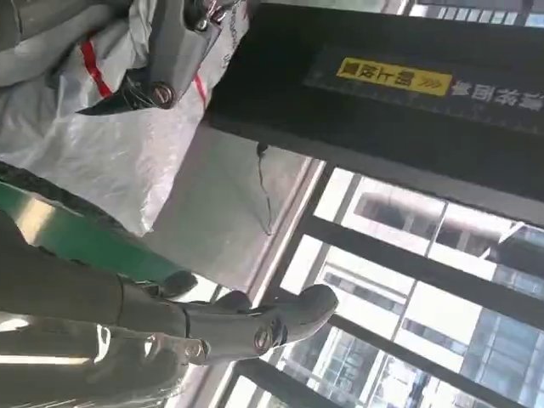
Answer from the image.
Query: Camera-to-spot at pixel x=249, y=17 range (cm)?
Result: approximately 34.9 centimetres
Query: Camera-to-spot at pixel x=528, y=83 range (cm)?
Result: approximately 26.6 centimetres
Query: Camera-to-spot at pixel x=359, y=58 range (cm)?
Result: approximately 30.8 centimetres
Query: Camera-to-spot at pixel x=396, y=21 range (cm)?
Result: approximately 31.0 centimetres
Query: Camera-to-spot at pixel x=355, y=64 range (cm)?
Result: approximately 30.7 centimetres
